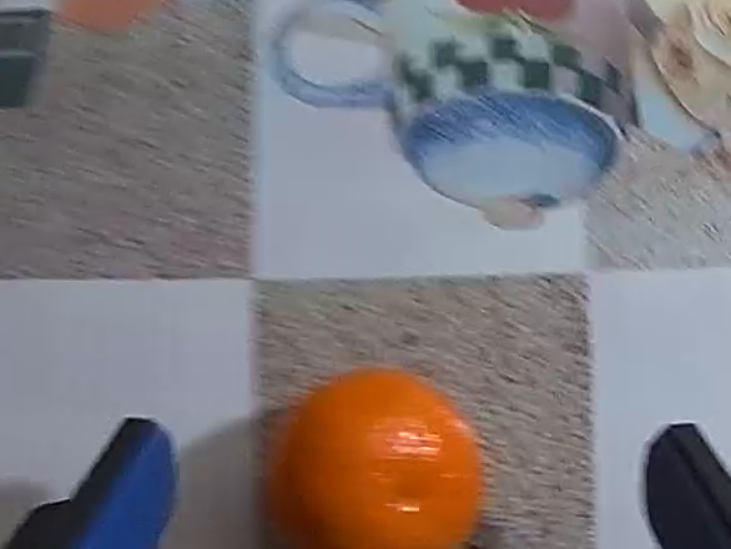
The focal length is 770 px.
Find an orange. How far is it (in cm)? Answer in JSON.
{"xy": [372, 484], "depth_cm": 11.2}
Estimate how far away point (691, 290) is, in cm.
15.0
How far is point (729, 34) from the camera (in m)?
0.159
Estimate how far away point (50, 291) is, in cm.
14.9
